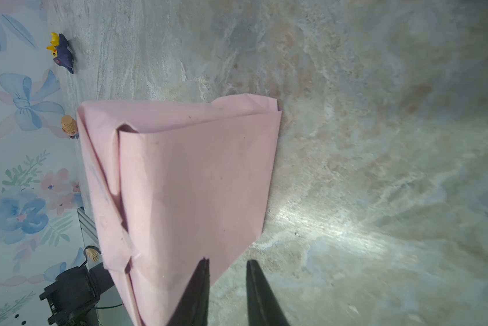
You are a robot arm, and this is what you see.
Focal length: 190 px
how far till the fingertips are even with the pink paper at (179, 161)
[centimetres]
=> It's 3.1 cm.
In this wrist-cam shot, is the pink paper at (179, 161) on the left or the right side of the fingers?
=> The pink paper at (179, 161)? left.
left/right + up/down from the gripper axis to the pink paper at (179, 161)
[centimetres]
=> The gripper should go 2.8 cm to the left and 4.0 cm up.
